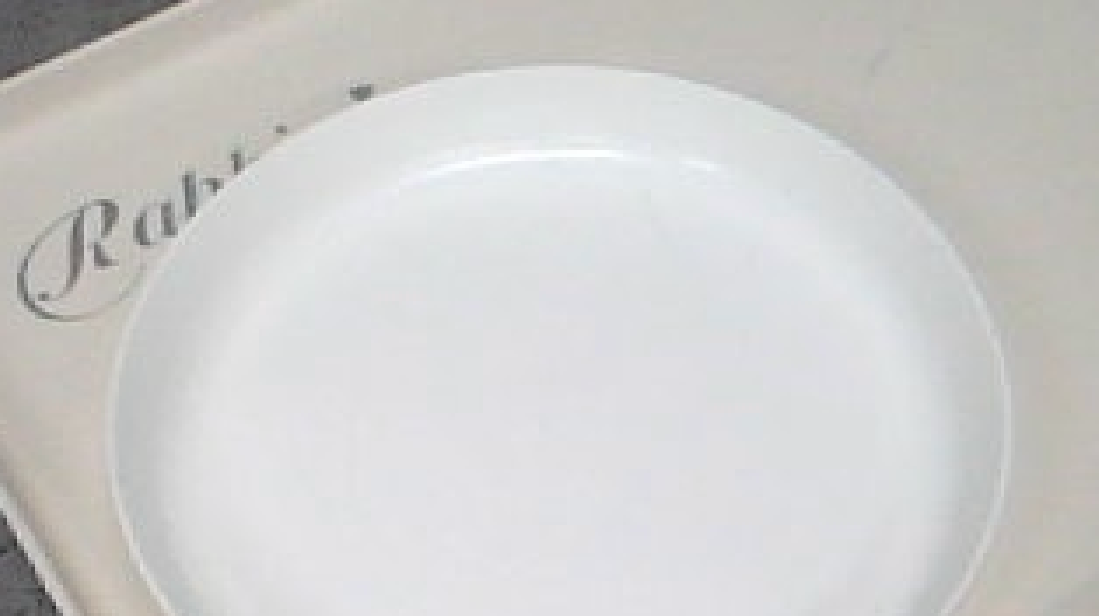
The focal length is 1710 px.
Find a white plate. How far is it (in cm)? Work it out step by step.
Pixel: (558, 411)
Endpoints: (110, 430), (1006, 430)
Size in the image = 1006 - 110 = 896 px
True size ≈ 18.2 cm
Depth = focal length * true size / size in the image = 1710 * 18.2 / 896 = 34.7 cm
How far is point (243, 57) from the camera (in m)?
0.440
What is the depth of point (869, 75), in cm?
42.5
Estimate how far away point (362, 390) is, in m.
0.374
